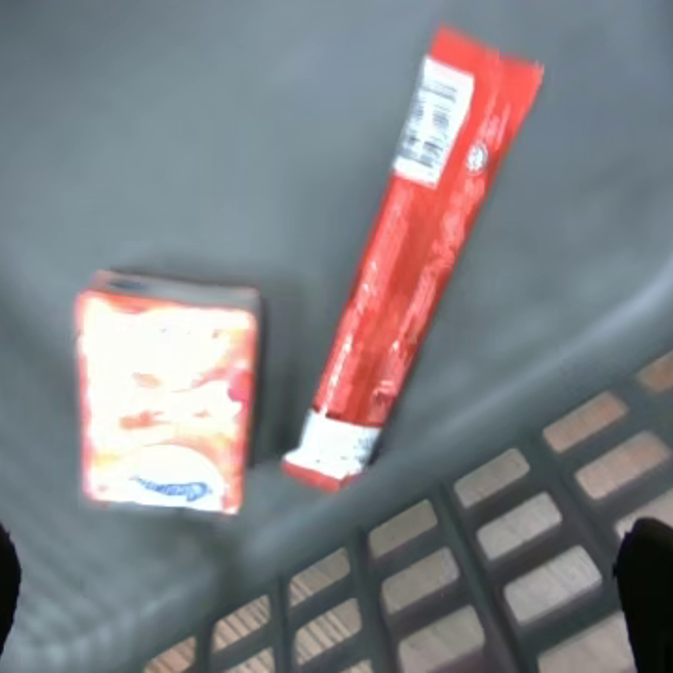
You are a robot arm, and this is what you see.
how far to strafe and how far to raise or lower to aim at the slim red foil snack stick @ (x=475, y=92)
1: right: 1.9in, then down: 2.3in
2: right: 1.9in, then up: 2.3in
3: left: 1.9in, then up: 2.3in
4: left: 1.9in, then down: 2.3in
2
